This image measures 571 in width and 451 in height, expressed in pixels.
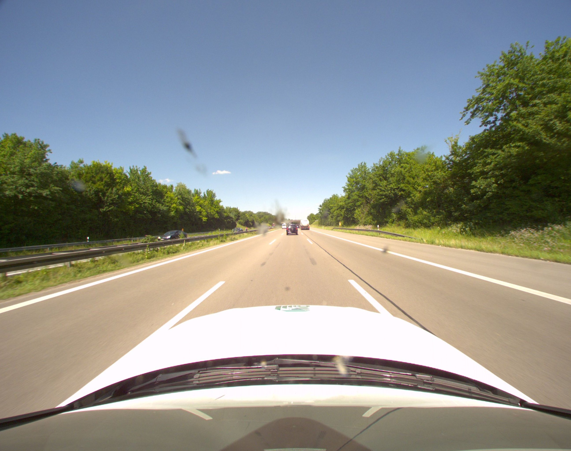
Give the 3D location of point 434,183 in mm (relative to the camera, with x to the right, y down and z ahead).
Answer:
(14489, -4035, 21317)

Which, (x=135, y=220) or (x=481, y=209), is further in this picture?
(x=135, y=220)

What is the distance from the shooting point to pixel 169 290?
5277mm

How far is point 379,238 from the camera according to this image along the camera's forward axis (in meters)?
21.2

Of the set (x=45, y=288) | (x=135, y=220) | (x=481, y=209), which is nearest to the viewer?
(x=45, y=288)

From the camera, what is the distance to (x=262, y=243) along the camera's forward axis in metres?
18.5

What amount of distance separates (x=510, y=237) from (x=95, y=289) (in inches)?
751

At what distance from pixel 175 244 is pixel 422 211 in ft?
77.6

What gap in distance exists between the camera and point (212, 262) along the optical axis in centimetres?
937

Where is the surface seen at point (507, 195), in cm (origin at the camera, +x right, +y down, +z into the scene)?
(1437, -191, 1410)

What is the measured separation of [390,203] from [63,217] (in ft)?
146

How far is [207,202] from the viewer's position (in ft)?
245

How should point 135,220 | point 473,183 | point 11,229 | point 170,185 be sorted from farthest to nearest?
point 170,185
point 135,220
point 11,229
point 473,183

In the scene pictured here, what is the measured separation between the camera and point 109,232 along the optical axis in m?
34.7

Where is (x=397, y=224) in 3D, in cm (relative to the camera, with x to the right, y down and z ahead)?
(1481, 11, 2942)

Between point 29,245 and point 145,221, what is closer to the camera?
point 29,245

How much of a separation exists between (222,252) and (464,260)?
38.2 feet

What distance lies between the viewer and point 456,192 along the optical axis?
58.4 ft

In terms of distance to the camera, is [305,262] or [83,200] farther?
[83,200]

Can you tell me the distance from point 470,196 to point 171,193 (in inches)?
2349

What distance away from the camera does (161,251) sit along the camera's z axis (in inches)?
473

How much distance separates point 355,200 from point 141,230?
150ft

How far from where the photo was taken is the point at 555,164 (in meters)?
11.1
